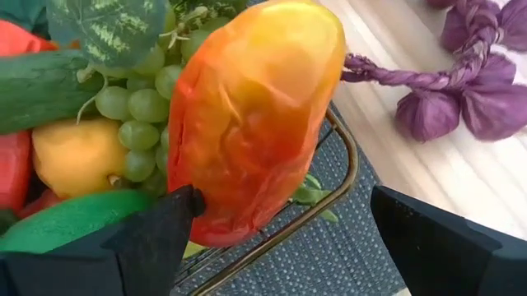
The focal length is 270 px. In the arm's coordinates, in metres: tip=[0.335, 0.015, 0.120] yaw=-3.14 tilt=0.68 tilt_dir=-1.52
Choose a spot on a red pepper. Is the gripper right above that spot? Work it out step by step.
Red pepper: pixel (20, 42)
Spot straight below the gripper: (285, 195)
Error right in the picture ~ -0.140 m
Error up in the picture ~ 0.083 m
Picture right, in the arm's axes = (cos(yaw), sin(yaw)) = (cos(-3.14), sin(-3.14)) = (-1.000, -0.002)
Picture up, in the arm's axes = (-sin(yaw), cos(yaw)) = (0.002, -1.000)
Move = error right * picture right + error up * picture up = -0.140 * (-1.000, -0.002) + 0.083 * (0.002, -1.000) = (0.140, -0.083) m
Target = tip + move = (0.335, 0.015) + (0.140, -0.083) = (0.475, -0.068) m
Distance to move = sqrt(0.140**2 + (-0.083)**2) = 0.163 m
Lined up (within 0.02 m)? 0.163 >= 0.02, so no
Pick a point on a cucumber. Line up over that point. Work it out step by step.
Cucumber: pixel (44, 95)
Spot straight below the gripper: (285, 195)
Error right in the picture ~ -0.116 m
Error up in the picture ~ 0.048 m
Picture right, in the arm's axes = (cos(yaw), sin(yaw)) = (cos(-3.14), sin(-3.14)) = (-1.000, -0.002)
Picture up, in the arm's axes = (-sin(yaw), cos(yaw)) = (0.002, -1.000)
Move = error right * picture right + error up * picture up = -0.116 * (-1.000, -0.002) + 0.048 * (0.002, -1.000) = (0.116, -0.048) m
Target = tip + move = (0.335, 0.015) + (0.116, -0.048) = (0.451, -0.033) m
Distance to move = sqrt(0.116**2 + (-0.048)**2) = 0.126 m
Lined up to begin with (within 0.02 m)? 0.126 >= 0.02, so no
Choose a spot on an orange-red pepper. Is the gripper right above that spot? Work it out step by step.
Orange-red pepper: pixel (260, 76)
Spot straight below the gripper: (285, 195)
Error right in the picture ~ -0.009 m
Error up in the picture ~ 0.028 m
Picture right, in the arm's axes = (cos(yaw), sin(yaw)) = (cos(-3.14), sin(-3.14)) = (-1.000, -0.002)
Picture up, in the arm's axes = (-sin(yaw), cos(yaw)) = (0.002, -1.000)
Move = error right * picture right + error up * picture up = -0.009 * (-1.000, -0.002) + 0.028 * (0.002, -1.000) = (0.009, -0.028) m
Target = tip + move = (0.335, 0.015) + (0.009, -0.028) = (0.344, -0.013) m
Distance to move = sqrt(0.009**2 + (-0.028)**2) = 0.029 m
Lined up (within 0.02 m)? 0.029 >= 0.02, so no
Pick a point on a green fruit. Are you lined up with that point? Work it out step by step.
Green fruit: pixel (83, 214)
Spot straight below the gripper: (285, 195)
Error right in the picture ~ -0.085 m
Error up in the picture ~ -0.008 m
Picture right, in the arm's axes = (cos(yaw), sin(yaw)) = (cos(-3.14), sin(-3.14)) = (-1.000, -0.002)
Picture up, in the arm's axes = (-sin(yaw), cos(yaw)) = (0.002, -1.000)
Move = error right * picture right + error up * picture up = -0.085 * (-1.000, -0.002) + (-0.008) * (0.002, -1.000) = (0.085, 0.008) m
Target = tip + move = (0.335, 0.015) + (0.085, 0.008) = (0.420, 0.023) m
Distance to move = sqrt(0.085**2 + 0.008**2) = 0.085 m
Lined up (within 0.02 m)? 0.085 >= 0.02, so no
